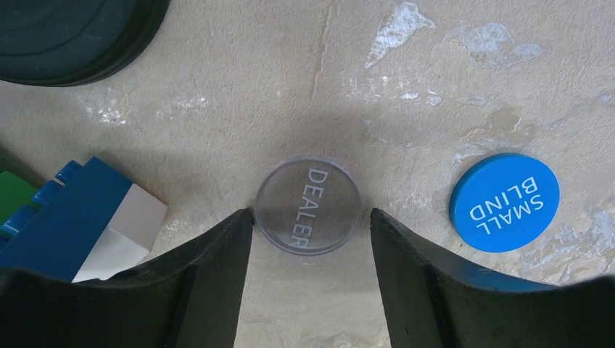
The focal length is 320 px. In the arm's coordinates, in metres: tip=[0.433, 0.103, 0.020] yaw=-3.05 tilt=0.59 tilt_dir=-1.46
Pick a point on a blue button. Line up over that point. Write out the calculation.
Blue button: at (505, 197)
Where the gripper would land: (309, 228)
Error right in the picture ≈ 0.091 m
Error up in the picture ≈ 0.018 m
Picture right, in the arm's axes = (cos(yaw), sin(yaw)) = (cos(-3.05), sin(-3.05)) = (-0.996, -0.091)
Picture up, in the arm's axes = (-sin(yaw), cos(yaw)) = (0.091, -0.996)
Move = error right × picture right + error up × picture up = 0.091 × (-0.996, -0.091) + 0.018 × (0.091, -0.996) = (-0.089, -0.026) m
Target = tip + move = (0.433, 0.103) + (-0.089, -0.026) = (0.344, 0.077) m
Distance to move = √((-0.089)² + (-0.026)²) = 0.093 m
Lined up before moving (within 0.02 m)? 0.093 ≥ 0.02, so no
